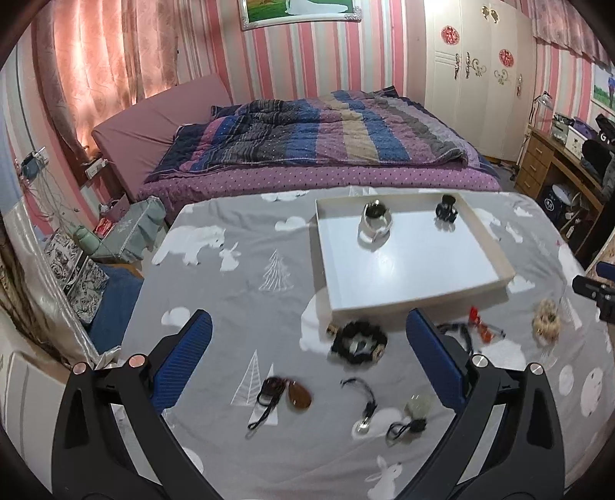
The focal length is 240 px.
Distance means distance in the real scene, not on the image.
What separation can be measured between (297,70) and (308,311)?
2.871 m

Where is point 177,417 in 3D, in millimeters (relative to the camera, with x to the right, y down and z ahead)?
(-170, 225, 214)

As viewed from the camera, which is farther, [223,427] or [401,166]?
[401,166]

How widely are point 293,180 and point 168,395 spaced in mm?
1126

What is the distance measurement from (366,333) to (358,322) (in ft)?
0.061

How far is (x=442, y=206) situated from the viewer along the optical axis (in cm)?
41.6

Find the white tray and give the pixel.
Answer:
[415,304]

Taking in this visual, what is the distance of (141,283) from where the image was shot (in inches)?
29.13

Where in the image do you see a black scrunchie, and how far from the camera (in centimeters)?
[359, 342], 28.7 centimeters

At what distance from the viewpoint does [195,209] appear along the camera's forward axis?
52.3 cm

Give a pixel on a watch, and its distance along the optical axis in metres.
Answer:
(376, 221), 0.443 metres

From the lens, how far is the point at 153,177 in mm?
1237

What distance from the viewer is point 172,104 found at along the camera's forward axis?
149.1 cm

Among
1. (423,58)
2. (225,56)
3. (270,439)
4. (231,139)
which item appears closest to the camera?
(270,439)

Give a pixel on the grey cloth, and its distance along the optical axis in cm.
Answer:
(230, 292), 35.6 cm

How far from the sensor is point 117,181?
43.30 inches

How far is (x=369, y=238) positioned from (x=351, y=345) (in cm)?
19.8

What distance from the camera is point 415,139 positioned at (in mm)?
1225

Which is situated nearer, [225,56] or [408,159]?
[408,159]

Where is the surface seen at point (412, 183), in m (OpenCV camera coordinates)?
(0.513, -0.302, 1.059)

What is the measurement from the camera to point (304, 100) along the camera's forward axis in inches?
84.94
